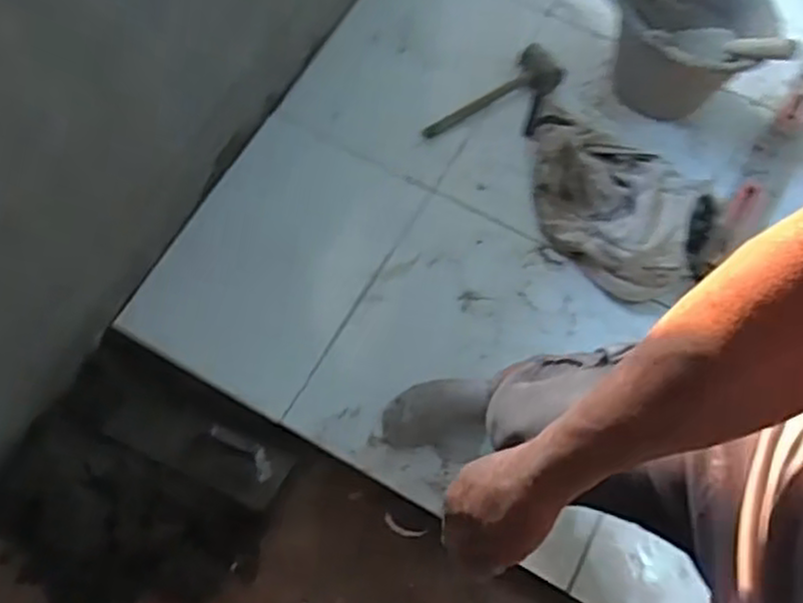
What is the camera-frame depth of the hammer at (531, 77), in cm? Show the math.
Opposite edges: (427, 139), (542, 47)
Actual size parallel to the image plane ≈ 27.6 cm
Apparent size = √((542 - 427)² + (139 - 47)²) = 147 px
Focal length ≈ 730 px
Depth = focal length · actual size / apparent size = 730 · 27.6 / 147 = 137.1 cm
